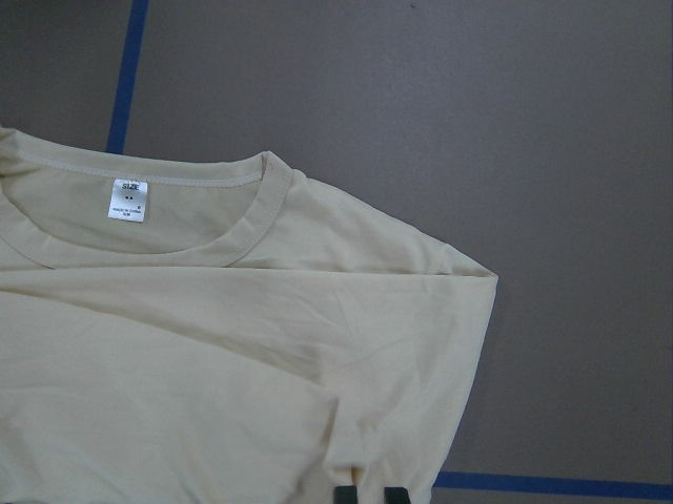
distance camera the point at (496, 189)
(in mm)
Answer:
The point at (496, 189) sits about 344 millimetres away.
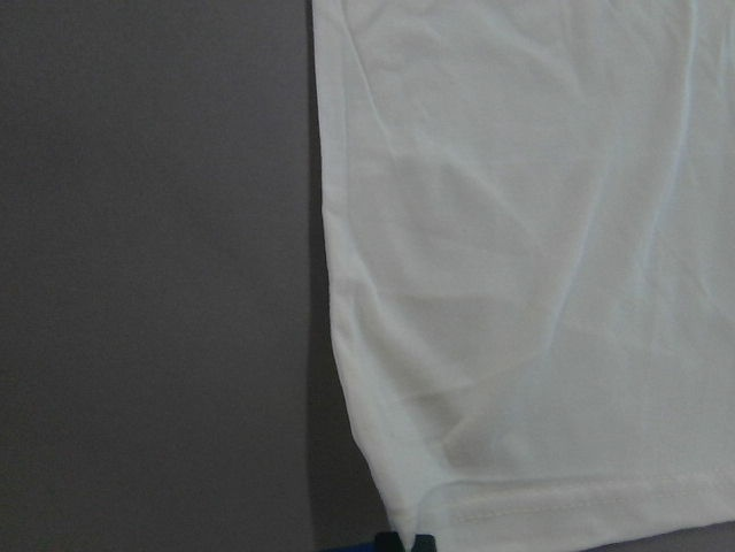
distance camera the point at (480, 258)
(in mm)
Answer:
The point at (480, 258) sits about 201 millimetres away.
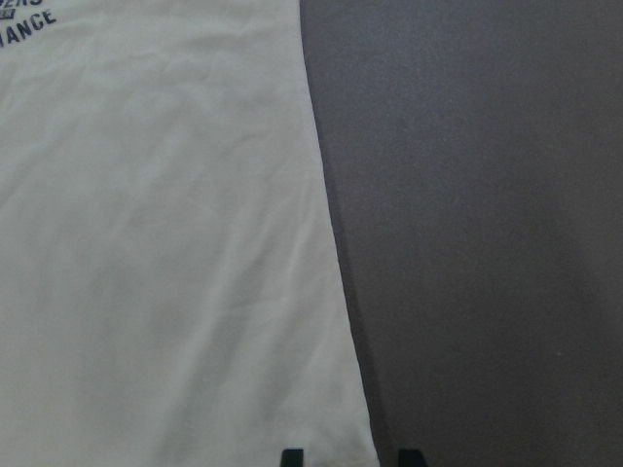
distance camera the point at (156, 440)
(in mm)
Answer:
The point at (156, 440) sits about 160 millimetres away.
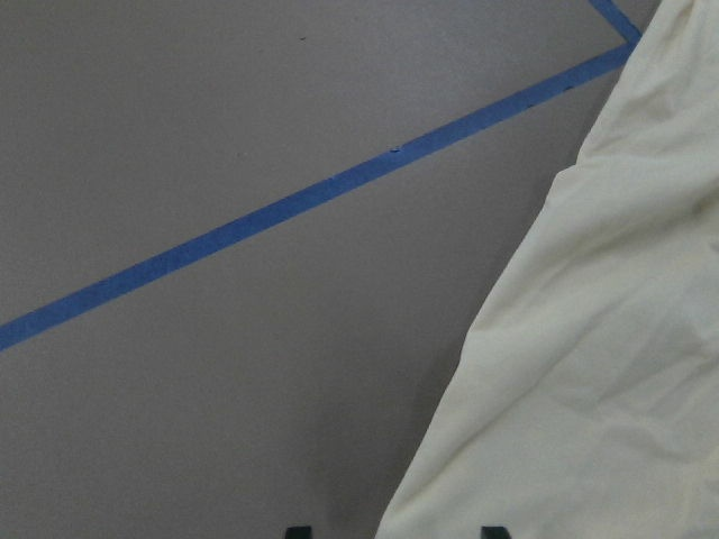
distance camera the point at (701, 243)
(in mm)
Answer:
The point at (701, 243) sits about 210 millimetres away.
